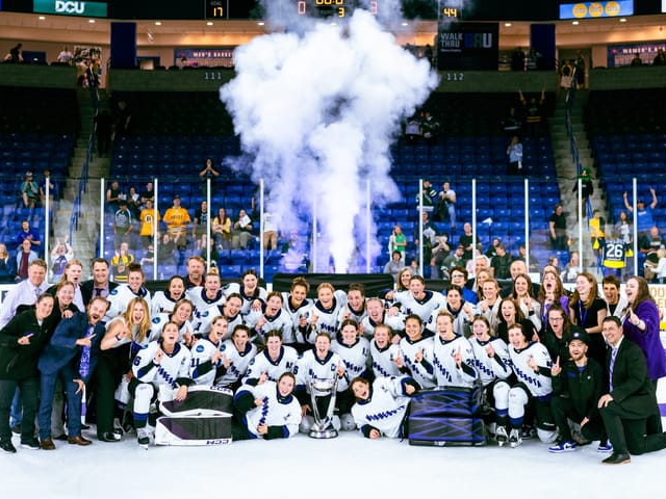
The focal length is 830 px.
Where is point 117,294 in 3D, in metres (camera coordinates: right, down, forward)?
(-2.00, 0.42, 7.69)

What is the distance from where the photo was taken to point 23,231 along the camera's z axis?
14.2 m

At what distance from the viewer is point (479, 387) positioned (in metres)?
6.95

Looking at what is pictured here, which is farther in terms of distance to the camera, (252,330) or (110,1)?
(110,1)

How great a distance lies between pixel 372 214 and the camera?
1411 centimetres

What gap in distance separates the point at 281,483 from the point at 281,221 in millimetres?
8623

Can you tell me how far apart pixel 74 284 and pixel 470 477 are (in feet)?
11.9

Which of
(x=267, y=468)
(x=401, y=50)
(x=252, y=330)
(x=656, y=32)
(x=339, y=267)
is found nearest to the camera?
(x=267, y=468)

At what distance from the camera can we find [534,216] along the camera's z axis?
1423 cm

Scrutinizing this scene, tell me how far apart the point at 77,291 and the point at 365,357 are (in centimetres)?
260

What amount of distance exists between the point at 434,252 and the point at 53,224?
6.48 meters

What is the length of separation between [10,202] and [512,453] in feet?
35.2

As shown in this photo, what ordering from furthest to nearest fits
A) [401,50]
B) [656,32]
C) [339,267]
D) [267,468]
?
[656,32]
[401,50]
[339,267]
[267,468]

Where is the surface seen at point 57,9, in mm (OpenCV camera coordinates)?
(-7219, -6292, 21821)

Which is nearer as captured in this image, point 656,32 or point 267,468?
point 267,468

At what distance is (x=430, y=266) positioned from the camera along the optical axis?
13.9 meters

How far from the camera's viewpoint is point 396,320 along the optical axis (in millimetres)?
7839

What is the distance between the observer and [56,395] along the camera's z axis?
22.4ft

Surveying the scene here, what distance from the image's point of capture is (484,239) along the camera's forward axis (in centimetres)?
1397

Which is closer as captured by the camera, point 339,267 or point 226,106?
point 339,267

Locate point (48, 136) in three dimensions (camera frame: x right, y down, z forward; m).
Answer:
(-7.12, -2.82, 20.80)

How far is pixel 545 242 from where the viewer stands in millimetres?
14129

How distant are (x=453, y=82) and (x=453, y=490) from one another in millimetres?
18164
